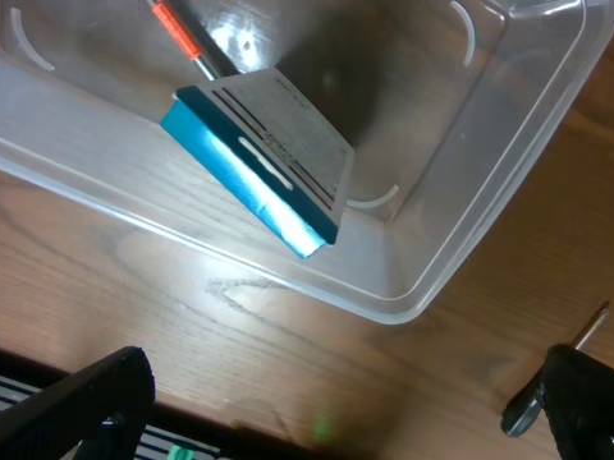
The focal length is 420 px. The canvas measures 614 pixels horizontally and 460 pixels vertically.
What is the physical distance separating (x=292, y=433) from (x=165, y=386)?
0.434 ft

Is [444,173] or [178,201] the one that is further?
[178,201]

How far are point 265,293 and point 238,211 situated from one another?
0.244ft

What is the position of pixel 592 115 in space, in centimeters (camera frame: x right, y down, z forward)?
(18.9, -7.6, 25.8)

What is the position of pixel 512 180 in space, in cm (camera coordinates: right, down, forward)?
(9.5, -2.3, 18.4)

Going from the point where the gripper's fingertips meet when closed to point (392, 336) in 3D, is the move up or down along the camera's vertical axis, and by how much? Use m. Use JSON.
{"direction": "down", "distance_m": 0.057}

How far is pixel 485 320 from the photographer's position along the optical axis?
33.5 centimetres

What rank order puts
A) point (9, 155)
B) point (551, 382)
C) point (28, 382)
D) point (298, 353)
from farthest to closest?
point (28, 382), point (298, 353), point (9, 155), point (551, 382)

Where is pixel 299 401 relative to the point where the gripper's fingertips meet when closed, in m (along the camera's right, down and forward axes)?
(-0.013, 0.129, 0.302)

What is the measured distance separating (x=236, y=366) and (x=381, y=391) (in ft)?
0.447

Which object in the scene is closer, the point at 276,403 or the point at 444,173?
the point at 444,173

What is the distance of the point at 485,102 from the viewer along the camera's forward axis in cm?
26.3

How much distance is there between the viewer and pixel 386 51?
25.7 cm

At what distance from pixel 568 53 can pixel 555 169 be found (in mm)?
130

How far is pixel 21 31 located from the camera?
0.911 ft

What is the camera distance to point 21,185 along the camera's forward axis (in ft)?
1.074

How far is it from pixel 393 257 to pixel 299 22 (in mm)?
160

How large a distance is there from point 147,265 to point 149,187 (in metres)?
0.069

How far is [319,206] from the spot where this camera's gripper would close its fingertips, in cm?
8.1

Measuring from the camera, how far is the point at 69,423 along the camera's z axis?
0.071m

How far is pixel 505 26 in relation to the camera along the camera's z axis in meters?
0.243

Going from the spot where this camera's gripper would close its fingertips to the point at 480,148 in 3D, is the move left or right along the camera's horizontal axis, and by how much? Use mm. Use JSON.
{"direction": "right", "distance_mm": 92}

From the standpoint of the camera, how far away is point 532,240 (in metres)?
0.300

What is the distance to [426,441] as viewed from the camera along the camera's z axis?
40.3 centimetres

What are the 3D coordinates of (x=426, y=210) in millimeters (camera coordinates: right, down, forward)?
(82, -14, 279)

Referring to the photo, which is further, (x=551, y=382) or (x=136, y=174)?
(x=136, y=174)

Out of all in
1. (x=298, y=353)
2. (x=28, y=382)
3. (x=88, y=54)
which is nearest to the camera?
(x=88, y=54)
